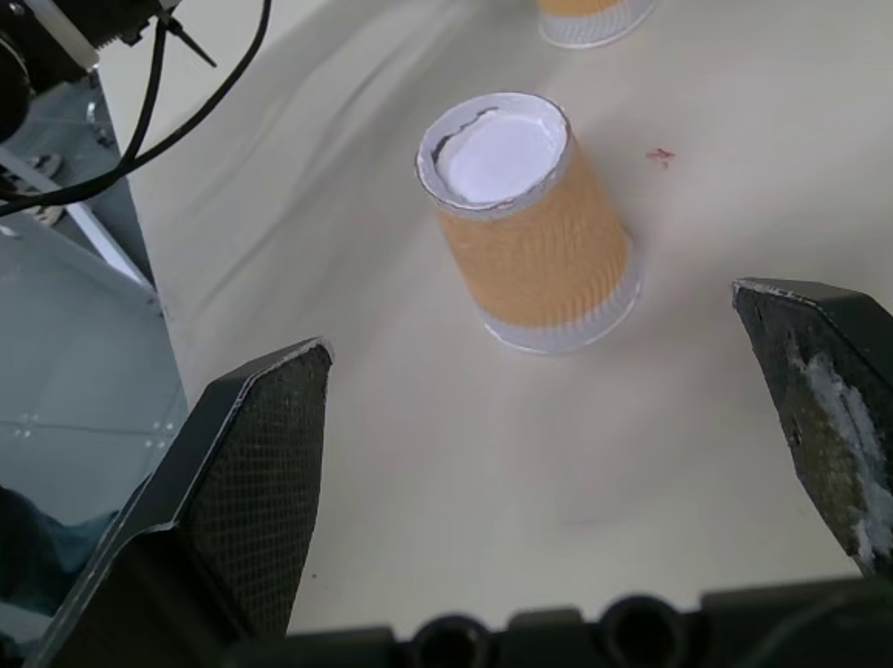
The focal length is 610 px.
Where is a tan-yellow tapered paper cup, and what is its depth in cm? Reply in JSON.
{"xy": [540, 249], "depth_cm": 20.2}
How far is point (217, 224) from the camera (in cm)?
36.5
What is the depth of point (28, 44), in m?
0.258
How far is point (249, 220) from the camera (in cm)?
35.7
